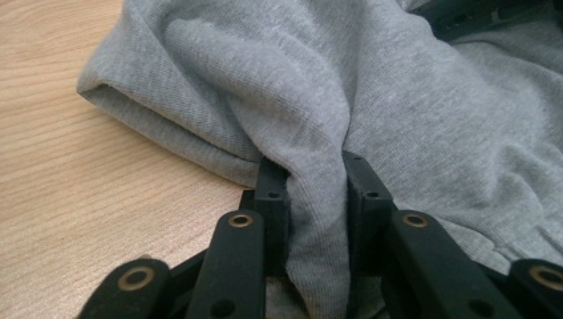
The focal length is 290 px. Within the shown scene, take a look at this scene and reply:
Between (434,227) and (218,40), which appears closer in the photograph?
(434,227)

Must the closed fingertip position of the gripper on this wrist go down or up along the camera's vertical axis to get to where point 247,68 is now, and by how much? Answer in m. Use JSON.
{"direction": "up", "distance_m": 0.034}

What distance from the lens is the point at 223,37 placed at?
91 millimetres

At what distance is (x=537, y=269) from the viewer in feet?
0.190

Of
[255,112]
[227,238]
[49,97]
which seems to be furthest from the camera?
[49,97]

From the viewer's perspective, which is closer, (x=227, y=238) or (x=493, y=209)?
(x=227, y=238)

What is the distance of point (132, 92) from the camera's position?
0.083 metres

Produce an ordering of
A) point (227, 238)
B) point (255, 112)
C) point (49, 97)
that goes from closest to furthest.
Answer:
point (227, 238) → point (255, 112) → point (49, 97)

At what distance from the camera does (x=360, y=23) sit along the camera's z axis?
0.356 ft

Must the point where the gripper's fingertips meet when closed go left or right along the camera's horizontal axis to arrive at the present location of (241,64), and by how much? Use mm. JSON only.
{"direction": "left", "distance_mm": 22}

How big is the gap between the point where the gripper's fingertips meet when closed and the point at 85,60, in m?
0.107

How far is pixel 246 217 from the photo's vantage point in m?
0.072

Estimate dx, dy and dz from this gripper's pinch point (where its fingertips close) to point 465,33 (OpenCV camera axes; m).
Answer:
(0.089, -0.075, 0.040)

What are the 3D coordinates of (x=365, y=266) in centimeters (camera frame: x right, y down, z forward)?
(2.3, 2.9, 7.8)

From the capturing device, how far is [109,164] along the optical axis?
0.343ft

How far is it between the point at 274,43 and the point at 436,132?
61 mm

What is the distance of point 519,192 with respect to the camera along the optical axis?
0.092 meters

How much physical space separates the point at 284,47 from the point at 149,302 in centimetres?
8.3

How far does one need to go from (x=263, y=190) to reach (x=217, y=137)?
0.079ft

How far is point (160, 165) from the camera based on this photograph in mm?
108

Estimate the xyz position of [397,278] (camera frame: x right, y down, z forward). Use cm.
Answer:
(2.7, 2.8, 6.8)

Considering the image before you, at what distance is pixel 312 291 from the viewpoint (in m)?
0.077

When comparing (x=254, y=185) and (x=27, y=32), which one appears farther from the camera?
(x=27, y=32)

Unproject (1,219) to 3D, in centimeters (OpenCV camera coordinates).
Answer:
(-8.7, 1.9, 8.9)

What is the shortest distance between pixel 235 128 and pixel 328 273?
0.051 meters

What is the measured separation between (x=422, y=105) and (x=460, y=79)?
0.070 ft

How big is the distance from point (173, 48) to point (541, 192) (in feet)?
0.421
